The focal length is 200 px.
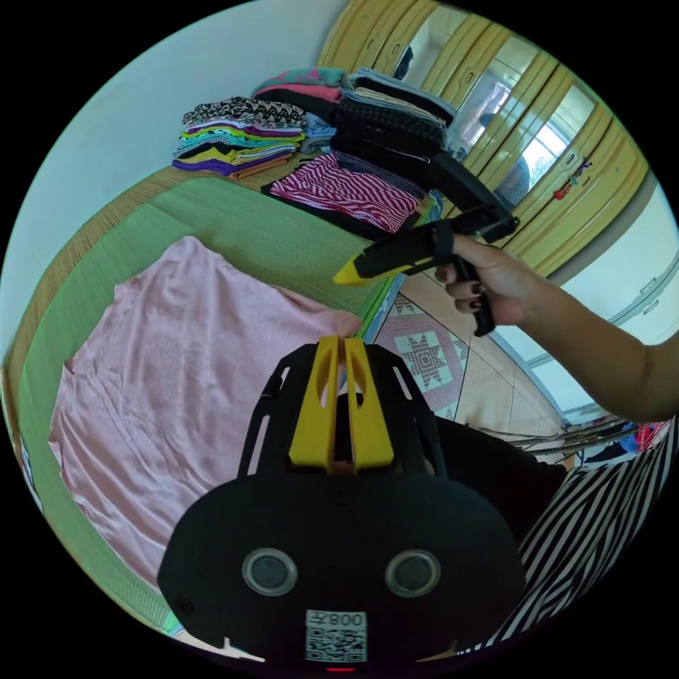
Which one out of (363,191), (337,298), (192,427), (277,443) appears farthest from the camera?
(363,191)

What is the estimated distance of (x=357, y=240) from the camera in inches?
16.91

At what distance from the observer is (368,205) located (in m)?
0.444

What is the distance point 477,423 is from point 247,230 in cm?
154.3

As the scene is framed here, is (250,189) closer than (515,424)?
Yes

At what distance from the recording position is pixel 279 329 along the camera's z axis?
0.267 meters

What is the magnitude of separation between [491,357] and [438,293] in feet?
2.240

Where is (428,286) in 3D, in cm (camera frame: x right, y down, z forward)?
(63.9, -46.1, 139.7)

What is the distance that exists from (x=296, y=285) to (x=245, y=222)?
23.4 cm

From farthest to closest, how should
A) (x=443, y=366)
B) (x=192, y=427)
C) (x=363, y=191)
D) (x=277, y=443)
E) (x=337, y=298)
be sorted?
1. (x=443, y=366)
2. (x=363, y=191)
3. (x=337, y=298)
4. (x=192, y=427)
5. (x=277, y=443)

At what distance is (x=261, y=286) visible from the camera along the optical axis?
0.285 metres

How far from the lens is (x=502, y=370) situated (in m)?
1.355

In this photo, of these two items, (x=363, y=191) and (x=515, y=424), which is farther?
(x=515, y=424)

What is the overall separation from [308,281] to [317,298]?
39mm

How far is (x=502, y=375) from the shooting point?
4.390 ft

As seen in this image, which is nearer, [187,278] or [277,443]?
[277,443]

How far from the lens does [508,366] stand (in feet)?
4.611

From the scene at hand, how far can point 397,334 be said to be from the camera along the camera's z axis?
3.825 ft

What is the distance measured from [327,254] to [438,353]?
3.496 ft

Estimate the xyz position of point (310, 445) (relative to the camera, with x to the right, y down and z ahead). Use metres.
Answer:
(-0.012, 0.035, 0.066)

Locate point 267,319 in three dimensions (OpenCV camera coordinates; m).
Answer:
(-0.109, -0.039, 0.269)

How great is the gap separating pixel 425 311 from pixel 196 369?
133.4cm

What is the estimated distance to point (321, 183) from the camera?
1.574 ft
